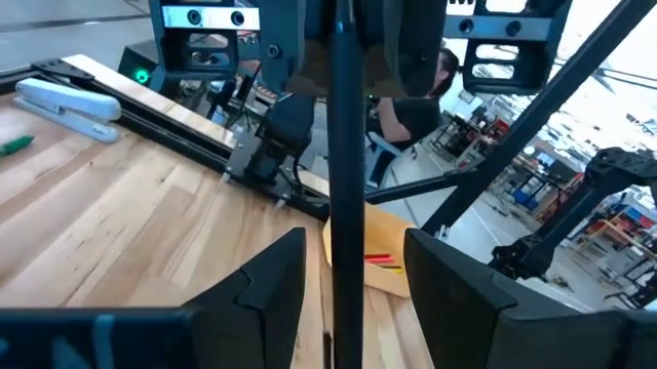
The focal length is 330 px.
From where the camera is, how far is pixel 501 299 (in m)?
0.061

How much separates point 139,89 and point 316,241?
460 millimetres

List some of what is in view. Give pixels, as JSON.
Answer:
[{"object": "thin black stick", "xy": [346, 185]}]

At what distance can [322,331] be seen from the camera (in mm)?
422

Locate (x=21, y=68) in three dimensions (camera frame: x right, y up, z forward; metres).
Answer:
(-0.456, 0.176, 0.485)

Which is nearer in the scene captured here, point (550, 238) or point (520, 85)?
point (520, 85)

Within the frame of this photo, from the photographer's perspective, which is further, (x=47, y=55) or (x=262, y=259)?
(x=47, y=55)

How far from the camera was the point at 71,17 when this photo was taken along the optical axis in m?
2.829

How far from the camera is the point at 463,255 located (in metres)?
0.081

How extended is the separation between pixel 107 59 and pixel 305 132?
2780mm

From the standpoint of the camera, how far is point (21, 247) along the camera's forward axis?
11.95 inches

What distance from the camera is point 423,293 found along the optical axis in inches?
3.42

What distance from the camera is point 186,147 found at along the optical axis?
0.563m

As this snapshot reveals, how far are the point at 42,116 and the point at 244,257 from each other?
340 mm

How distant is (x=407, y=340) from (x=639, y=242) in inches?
199.78

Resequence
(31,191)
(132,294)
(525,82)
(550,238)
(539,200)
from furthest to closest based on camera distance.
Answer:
(539,200) → (550,238) → (31,191) → (132,294) → (525,82)

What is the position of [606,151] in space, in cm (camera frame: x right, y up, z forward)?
(53.3, 7.0, 63.6)

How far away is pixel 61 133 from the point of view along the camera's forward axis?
448mm
